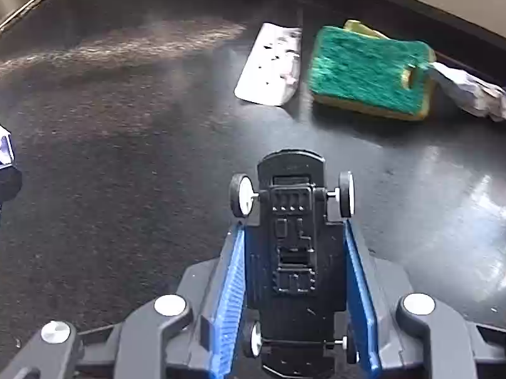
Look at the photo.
Input: Edge to edge, how wide is the green scouring sponge at <367, 72>?
Output: Approximately 6.6 centimetres
Input: From end to end, how long is the green scouring sponge at <367, 72>?
Output: Approximately 10.1 centimetres
Input: Camera-to-green scouring sponge at <367, 72> range?
Output: Approximately 30.7 centimetres
